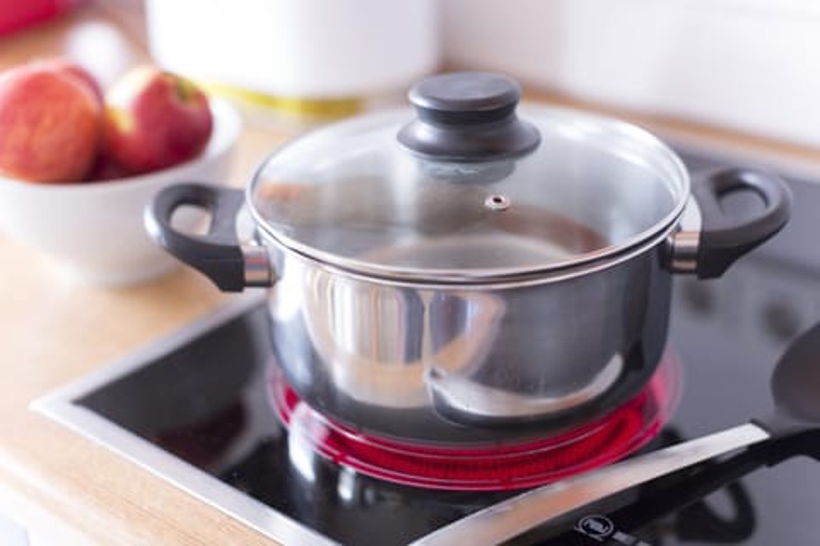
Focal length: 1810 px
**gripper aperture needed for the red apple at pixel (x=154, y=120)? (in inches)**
2.4in, roughly.

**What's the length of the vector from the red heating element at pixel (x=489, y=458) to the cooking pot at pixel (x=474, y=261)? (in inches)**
Close to 4.3in.

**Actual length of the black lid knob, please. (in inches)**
Estimated 2.6in.

